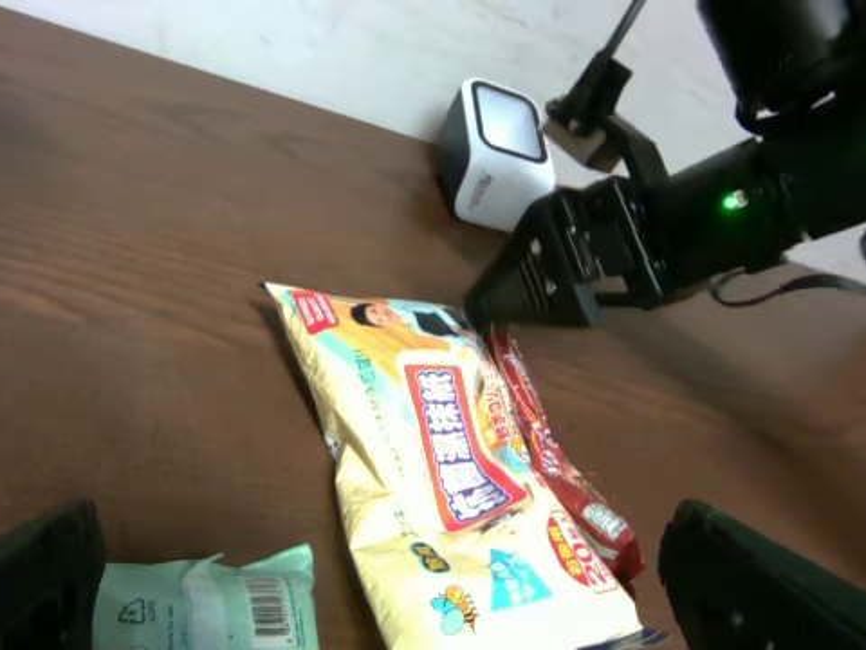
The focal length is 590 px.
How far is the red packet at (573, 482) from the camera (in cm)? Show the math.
Actual size ≈ 13.2 cm
Endpoints: (490, 351), (633, 577)
Size in the image = √((633 - 490)² + (577 - 351)²) = 267 px
Depth = focal length × actual size / size in the image = 590 × 13.2 / 267 = 29.2 cm
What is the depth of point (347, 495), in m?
0.251
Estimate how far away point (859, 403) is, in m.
0.566
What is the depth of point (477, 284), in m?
0.332
